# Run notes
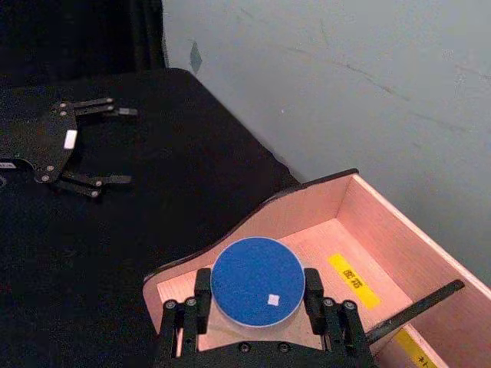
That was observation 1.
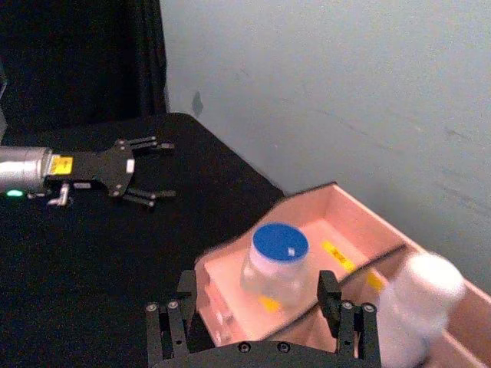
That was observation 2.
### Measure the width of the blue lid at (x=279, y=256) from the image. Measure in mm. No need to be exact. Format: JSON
{"result_mm": 48}

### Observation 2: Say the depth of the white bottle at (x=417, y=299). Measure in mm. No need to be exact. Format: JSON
{"result_mm": 194}

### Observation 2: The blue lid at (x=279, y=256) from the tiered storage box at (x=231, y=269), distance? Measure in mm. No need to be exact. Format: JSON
{"result_mm": 87}

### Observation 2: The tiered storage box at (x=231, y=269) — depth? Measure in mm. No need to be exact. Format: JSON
{"result_mm": 319}

